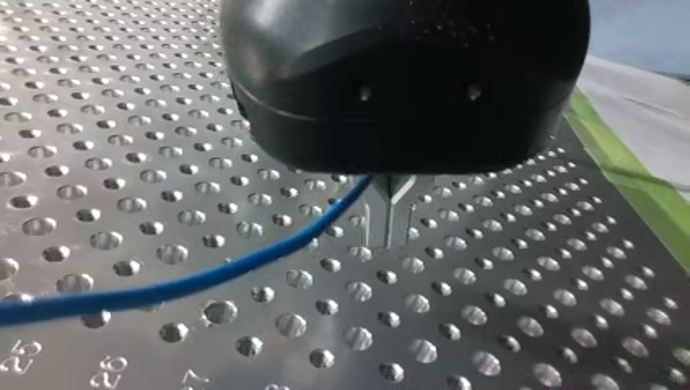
| the surface at [65, 327] depth | 0.12 m |
| the surface at [528, 75] depth | 0.08 m |
| the surface at [36, 101] depth | 0.21 m |
| the surface at [197, 358] depth | 0.13 m |
| the surface at [256, 241] depth | 0.17 m |
| the surface at [62, 21] depth | 0.29 m |
| the surface at [256, 241] / the surface at [36, 101] distance | 0.12 m |
| the surface at [197, 320] distance to camera | 0.14 m |
